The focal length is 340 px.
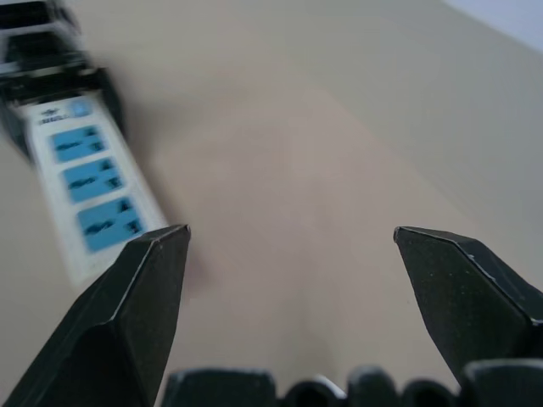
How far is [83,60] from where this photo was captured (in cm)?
28.0

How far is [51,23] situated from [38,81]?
4.6 cm

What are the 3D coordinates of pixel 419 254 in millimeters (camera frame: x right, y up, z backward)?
(41, -14, -89)

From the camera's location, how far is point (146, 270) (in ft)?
0.225

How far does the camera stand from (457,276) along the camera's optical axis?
72mm

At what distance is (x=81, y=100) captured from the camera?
284mm

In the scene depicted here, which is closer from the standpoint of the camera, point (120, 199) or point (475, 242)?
point (475, 242)

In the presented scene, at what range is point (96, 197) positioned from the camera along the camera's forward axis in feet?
0.740

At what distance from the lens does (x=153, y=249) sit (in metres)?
0.074

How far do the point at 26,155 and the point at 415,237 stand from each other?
28.2 cm

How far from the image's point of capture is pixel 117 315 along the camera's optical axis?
0.192ft

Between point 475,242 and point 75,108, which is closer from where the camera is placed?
point 475,242

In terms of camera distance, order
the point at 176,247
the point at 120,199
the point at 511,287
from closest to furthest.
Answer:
the point at 511,287 → the point at 176,247 → the point at 120,199

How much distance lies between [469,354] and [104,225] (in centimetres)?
20.5

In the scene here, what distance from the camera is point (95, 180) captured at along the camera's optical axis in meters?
0.235

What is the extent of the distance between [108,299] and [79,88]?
0.948 feet

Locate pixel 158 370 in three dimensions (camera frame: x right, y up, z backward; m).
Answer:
(-0.024, -0.036, -0.072)
